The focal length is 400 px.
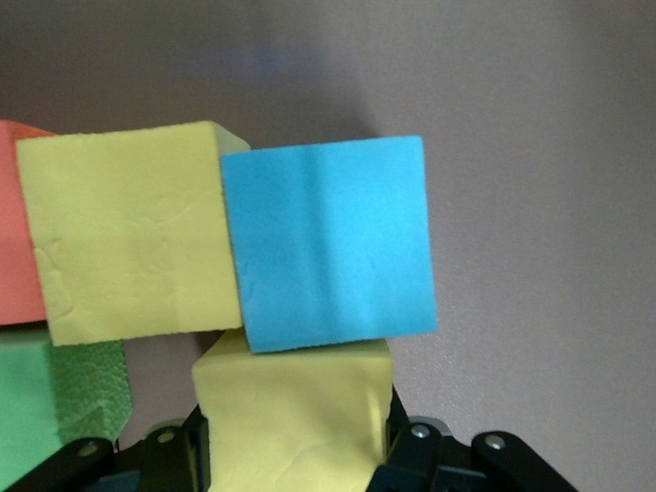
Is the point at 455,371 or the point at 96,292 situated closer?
the point at 96,292

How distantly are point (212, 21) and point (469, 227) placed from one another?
5.65 inches

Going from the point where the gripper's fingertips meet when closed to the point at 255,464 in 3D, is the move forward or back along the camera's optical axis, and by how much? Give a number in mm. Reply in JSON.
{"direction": "back", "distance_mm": 42}

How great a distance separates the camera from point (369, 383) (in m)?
0.120

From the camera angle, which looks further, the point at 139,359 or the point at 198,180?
the point at 139,359

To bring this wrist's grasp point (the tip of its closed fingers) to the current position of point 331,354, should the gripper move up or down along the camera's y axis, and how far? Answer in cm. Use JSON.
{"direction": "up", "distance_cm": 2.7}

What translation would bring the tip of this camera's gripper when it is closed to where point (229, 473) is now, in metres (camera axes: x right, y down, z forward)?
(-0.021, 0.011, -0.041)

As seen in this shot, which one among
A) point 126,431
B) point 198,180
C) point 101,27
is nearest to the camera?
point 198,180

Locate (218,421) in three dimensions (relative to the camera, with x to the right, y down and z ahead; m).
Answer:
(-0.034, 0.053, 0.121)

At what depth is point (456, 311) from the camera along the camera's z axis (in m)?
0.185

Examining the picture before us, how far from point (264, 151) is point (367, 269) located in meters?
0.046

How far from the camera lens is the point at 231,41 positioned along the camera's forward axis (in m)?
0.168

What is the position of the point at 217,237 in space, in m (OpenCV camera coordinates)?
(-0.033, -0.003, 0.117)

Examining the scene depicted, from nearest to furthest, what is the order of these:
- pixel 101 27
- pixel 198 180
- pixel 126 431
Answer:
pixel 198 180 → pixel 101 27 → pixel 126 431

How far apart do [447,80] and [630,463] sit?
0.209m

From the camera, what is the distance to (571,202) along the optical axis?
179 millimetres

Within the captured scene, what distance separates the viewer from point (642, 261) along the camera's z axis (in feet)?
0.603

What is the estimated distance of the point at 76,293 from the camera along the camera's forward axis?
11.7 cm

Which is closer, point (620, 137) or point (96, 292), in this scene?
point (96, 292)

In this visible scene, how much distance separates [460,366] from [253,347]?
11.2 cm

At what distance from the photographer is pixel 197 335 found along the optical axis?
18.3 cm

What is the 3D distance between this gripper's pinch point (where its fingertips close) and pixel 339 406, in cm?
4.7

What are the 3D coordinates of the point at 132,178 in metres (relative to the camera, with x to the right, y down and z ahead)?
(-0.057, -0.020, 0.114)

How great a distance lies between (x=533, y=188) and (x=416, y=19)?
0.090 meters

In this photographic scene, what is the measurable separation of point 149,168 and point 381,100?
4.06 inches

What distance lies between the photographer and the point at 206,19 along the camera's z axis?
167mm

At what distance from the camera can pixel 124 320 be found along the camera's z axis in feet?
0.389
